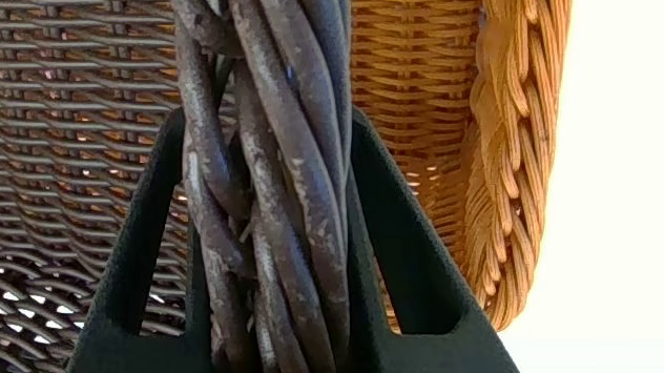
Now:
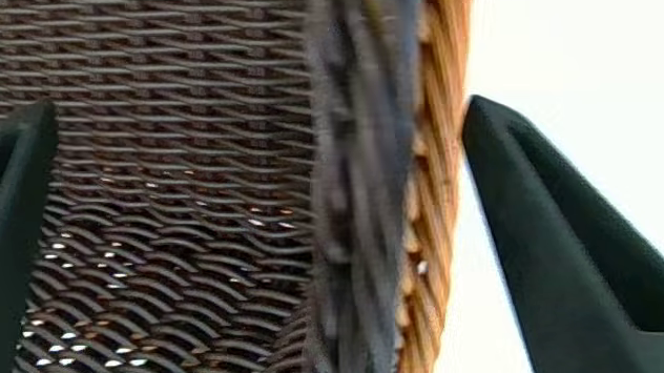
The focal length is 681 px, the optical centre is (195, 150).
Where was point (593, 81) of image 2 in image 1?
[644, 65]
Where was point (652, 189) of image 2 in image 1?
out of view
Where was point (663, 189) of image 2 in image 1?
out of view
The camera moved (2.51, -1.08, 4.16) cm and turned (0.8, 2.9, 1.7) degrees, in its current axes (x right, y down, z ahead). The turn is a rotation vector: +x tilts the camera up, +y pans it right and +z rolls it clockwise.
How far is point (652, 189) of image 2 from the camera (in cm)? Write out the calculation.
Match in image 1: out of view, so can't triangulate
Depth by eye ≈ 22.5 cm
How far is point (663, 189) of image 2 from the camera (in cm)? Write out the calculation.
Match in image 1: out of view, so can't triangulate
Depth by eye ≈ 22.3 cm
